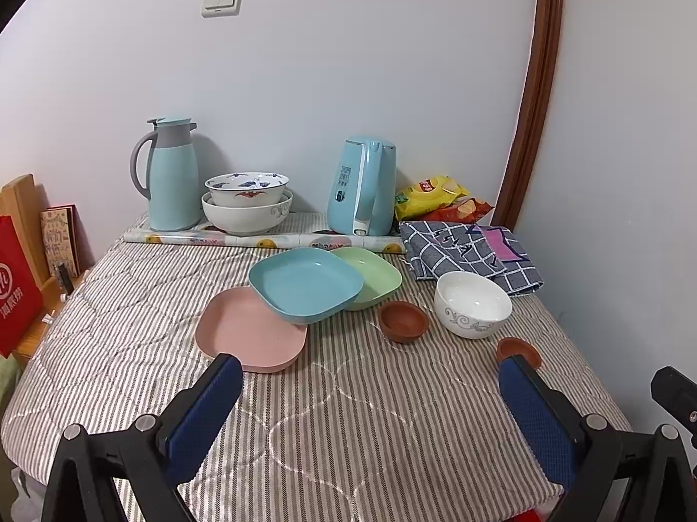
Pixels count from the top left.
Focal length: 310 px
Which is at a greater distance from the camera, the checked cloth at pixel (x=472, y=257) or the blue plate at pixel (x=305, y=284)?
I'd go with the checked cloth.
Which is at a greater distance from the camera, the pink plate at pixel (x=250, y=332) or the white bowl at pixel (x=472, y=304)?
I'd go with the white bowl.
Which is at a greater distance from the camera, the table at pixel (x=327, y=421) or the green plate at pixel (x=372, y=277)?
I'd go with the green plate.
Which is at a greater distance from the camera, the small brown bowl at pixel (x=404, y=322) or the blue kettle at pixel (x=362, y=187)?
I'd go with the blue kettle.
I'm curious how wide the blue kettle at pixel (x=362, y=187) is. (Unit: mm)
129 mm wide.
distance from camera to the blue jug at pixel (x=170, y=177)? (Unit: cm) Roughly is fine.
About 50 cm.
